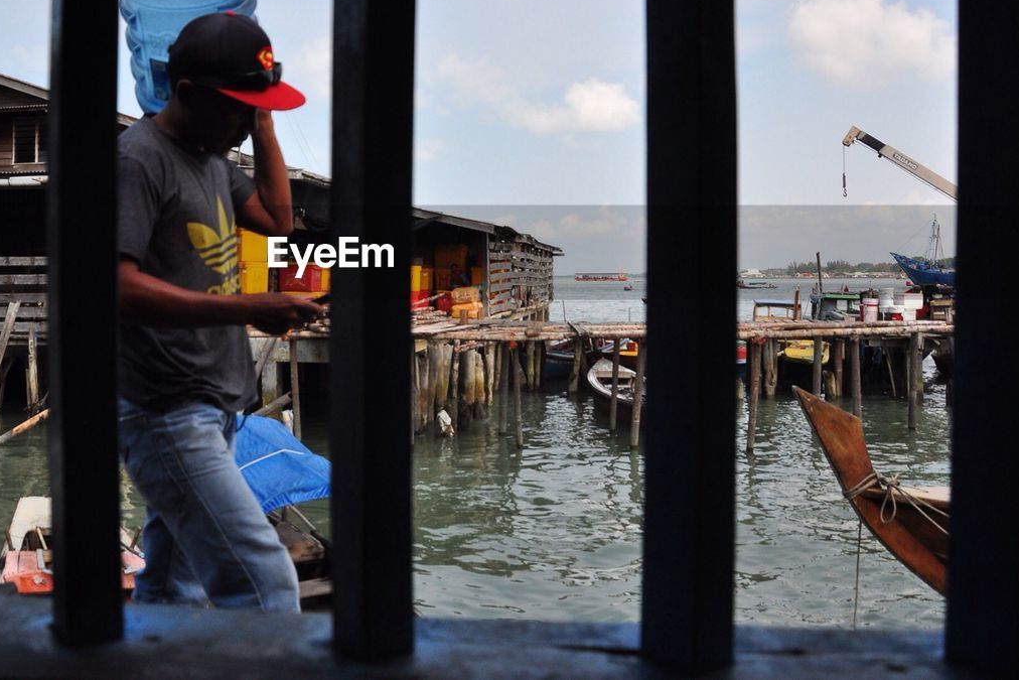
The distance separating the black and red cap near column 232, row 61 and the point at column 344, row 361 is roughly 0.88 m.
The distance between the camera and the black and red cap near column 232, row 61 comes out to 2.52 m.
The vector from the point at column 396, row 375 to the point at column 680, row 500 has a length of 0.42 m.
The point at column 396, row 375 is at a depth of 1.84 m.
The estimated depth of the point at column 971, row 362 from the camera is 1.82 m.
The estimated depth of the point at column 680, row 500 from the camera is 1.83 m.
